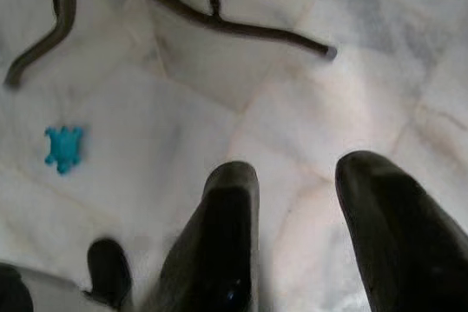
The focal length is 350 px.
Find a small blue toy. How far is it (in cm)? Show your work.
Location: (63, 147)
Endpoints: (64, 126), (64, 174)
Apparent size = 174 − 126 = 48 px
Real size ≈ 9.0 cm
Depth = focal length × real size ÷ apparent size = 350 × 9.0 ÷ 48 = 65.6 cm
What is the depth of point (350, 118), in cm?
66.6
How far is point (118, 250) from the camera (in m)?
0.611
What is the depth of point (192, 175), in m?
0.659
